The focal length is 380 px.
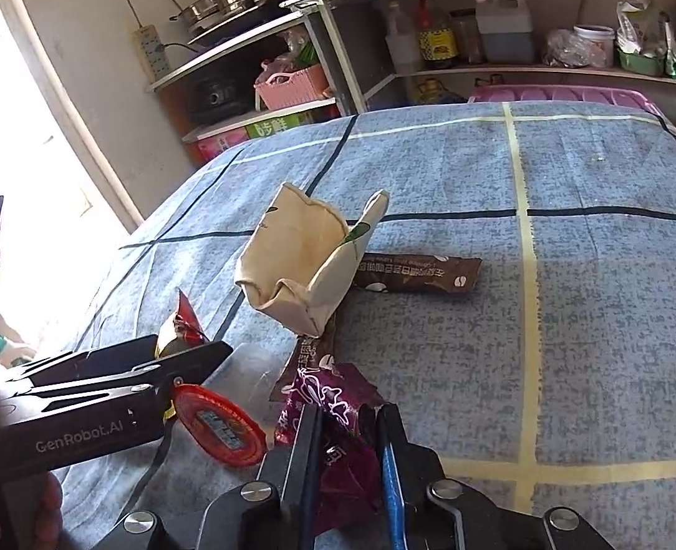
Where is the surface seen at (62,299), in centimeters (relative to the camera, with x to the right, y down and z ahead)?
(-161.7, 9.2, 183.5)

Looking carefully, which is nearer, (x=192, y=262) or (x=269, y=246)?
(x=269, y=246)

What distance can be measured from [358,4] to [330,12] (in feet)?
0.732

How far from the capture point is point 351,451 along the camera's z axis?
102 millimetres

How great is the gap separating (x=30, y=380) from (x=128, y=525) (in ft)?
0.477

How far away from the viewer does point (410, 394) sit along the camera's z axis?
14.5 cm

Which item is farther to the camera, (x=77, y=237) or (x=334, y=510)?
(x=77, y=237)

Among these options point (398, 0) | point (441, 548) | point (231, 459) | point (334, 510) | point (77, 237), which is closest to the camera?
point (441, 548)

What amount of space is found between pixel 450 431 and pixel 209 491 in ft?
0.342

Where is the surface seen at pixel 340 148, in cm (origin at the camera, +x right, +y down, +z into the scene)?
(0.2, -12.5, 36.7)

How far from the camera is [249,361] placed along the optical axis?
19.0cm

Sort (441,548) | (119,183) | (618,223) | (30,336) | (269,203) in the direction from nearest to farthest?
(441,548) → (618,223) → (269,203) → (119,183) → (30,336)

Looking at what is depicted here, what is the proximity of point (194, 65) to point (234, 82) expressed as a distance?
0.173 m

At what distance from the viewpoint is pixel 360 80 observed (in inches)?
37.45

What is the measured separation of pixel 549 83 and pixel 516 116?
2.822ft

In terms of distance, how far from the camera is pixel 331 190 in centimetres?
30.3

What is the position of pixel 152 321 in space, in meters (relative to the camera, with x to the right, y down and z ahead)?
(-0.132, 0.030, 0.250)

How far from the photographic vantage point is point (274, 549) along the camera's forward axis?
59 millimetres

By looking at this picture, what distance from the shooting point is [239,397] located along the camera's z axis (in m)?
0.174

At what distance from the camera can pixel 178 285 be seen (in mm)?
272

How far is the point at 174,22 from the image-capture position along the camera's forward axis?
1144 mm

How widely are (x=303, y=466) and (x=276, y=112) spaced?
3.667ft

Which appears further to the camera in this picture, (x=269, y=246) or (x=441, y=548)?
(x=269, y=246)
